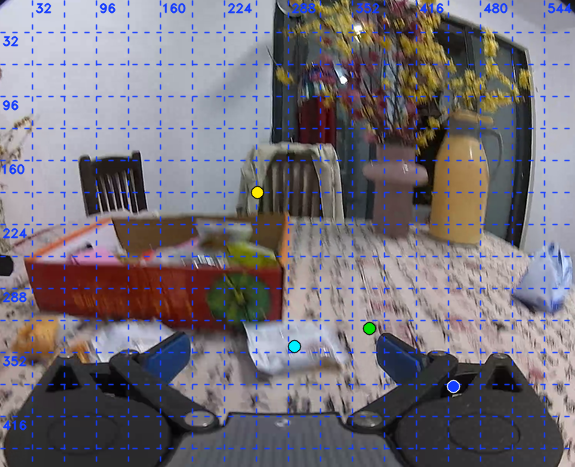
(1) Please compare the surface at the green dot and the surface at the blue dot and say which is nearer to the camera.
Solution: The surface at the blue dot.
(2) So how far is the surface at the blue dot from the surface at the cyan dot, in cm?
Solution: Around 16.0 centimeters.
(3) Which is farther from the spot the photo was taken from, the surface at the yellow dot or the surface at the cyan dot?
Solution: The surface at the yellow dot.
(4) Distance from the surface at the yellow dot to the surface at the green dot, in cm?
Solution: Around 124.4 centimeters.
